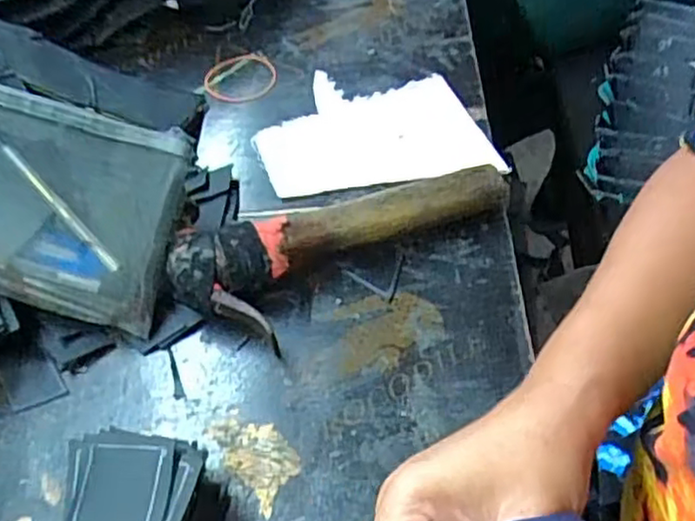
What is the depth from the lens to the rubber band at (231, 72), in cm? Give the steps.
Edge pixels: (202, 90), (276, 69)
Physical span across the view ≈ 6.4 cm
Span in the image = √((276 − 202)² + (90 − 69)²) = 77 px
Focal length ≈ 690 px
Depth = focal length × physical span ÷ span in the image = 690 × 6.4 ÷ 77 = 57.4 cm
